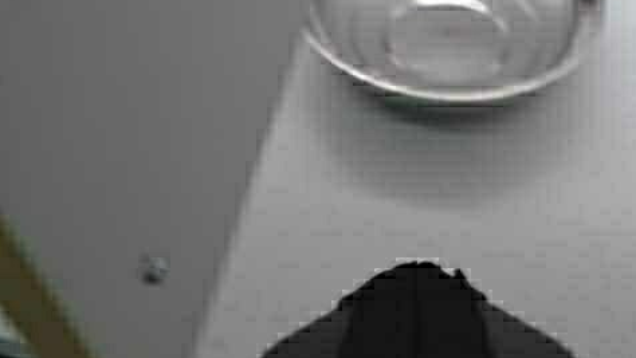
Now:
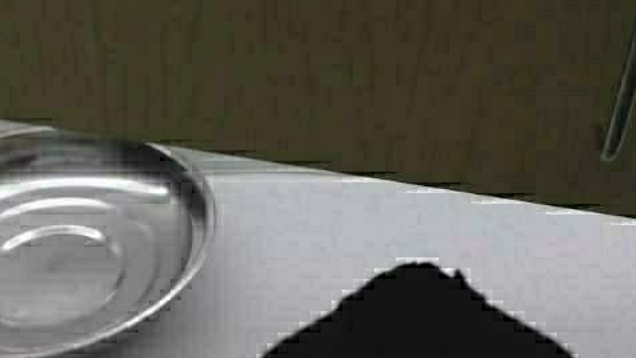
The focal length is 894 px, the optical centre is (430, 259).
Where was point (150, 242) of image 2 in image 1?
[536, 27]
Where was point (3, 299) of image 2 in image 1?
[402, 53]
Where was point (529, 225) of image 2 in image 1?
out of view
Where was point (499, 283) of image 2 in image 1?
out of view
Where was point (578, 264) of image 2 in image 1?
out of view
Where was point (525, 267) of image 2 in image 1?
out of view
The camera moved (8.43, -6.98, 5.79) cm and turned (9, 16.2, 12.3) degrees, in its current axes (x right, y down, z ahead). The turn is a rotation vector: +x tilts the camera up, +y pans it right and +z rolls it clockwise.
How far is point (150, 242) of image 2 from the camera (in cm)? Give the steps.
Match in image 1: (536, 27)
Lens distortion: small
Corrected for the turn = (536, 27) rotated by (-9, -16.2, -12.3) degrees = (247, 180)
Disparity in x = 247 − 150 = 97 px
Pixels from centre = 247 − 430 = -183 px
Depth = (focal length × move right − pixels from centre × move ahead) / disparity = (894 × 8.43 − (-183) × 5.79) / 97 = (7536.42 − (-1059.57)) / 97 = 8595.99 / 97 = 88.6 cm
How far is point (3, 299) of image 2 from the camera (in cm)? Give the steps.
Match in image 1: (402, 53)
Lens distortion: small
Corrected for the turn = (402, 53) rotated by (-9, -16.2, -12.3) degrees = (114, 228)
Disparity in x = 114 − 3 = 111 px
Pixels from centre = 114 − 430 = -316 px
Depth = (focal length × move right − pixels from centre × move ahead) / disparity = (894 × 8.43 − (-316) × 5.79) / 111 = (7536.42 − (-1829.64)) / 111 = 9366.06 / 111 = 84.4 cm
